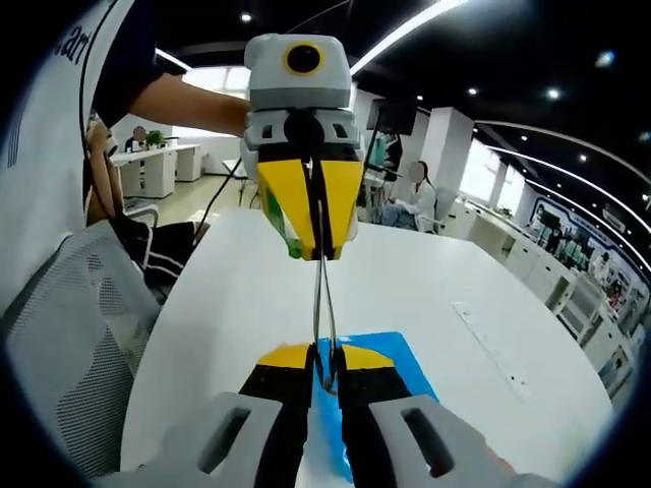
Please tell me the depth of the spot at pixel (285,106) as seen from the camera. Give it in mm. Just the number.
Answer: 136
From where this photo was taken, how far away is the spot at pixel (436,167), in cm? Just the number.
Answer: 343.1
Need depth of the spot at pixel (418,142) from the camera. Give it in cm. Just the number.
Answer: 396.4
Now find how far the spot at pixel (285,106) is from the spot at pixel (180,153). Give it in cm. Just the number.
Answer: 418.5
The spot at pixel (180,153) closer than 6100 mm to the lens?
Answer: Yes.
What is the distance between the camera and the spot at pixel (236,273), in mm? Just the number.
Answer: 376
